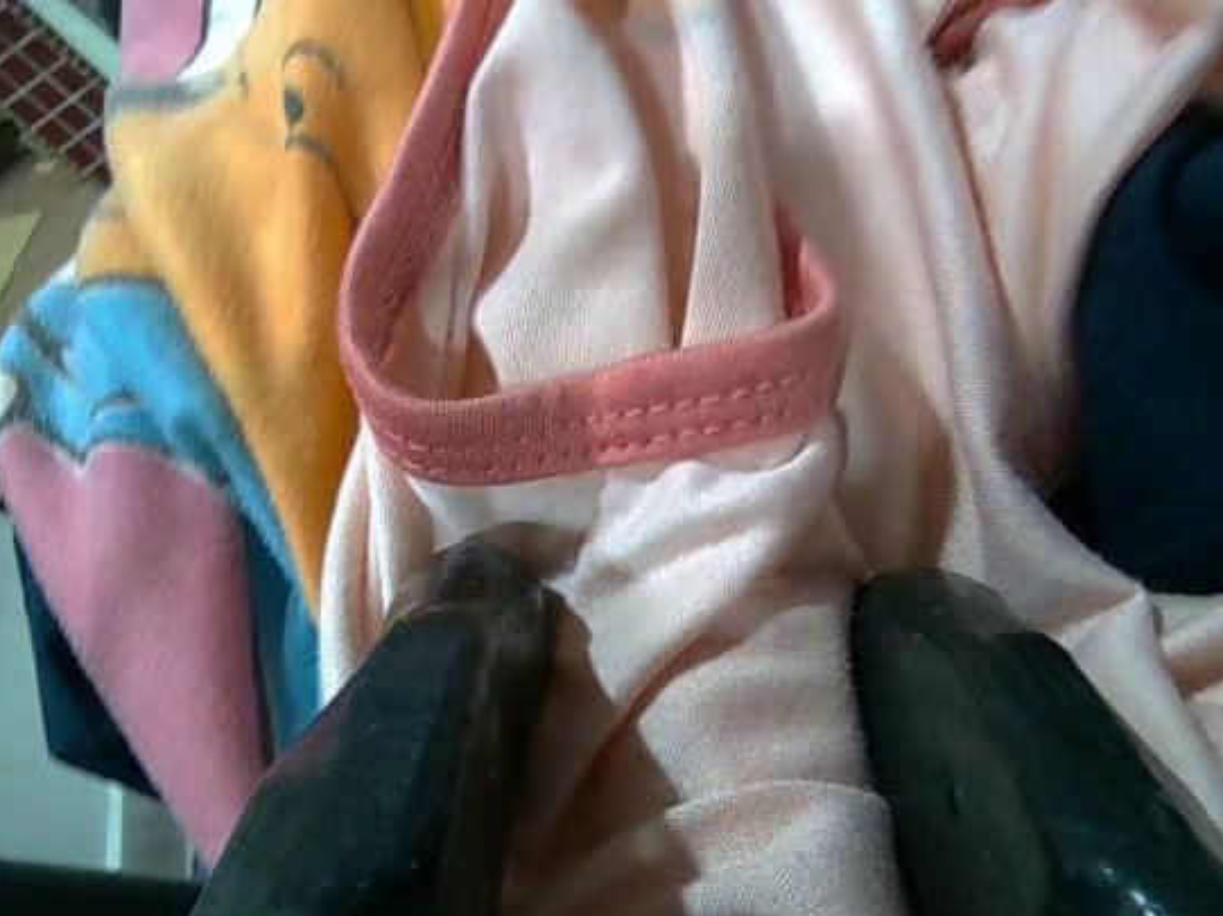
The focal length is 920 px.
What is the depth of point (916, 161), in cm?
10.9
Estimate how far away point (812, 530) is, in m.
0.095
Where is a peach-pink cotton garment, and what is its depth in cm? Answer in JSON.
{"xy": [710, 281], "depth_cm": 9.5}
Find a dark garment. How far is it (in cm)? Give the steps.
Location: (1212, 304)
Opposite edges: (1206, 111), (1206, 591)
Apparent span = 591 - 111 = 480 px
Physical span ≈ 4.9 cm
Distance from the camera = focal length × physical span / apparent span = 920 × 4.9 / 480 = 9.4 cm
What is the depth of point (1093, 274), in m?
0.098
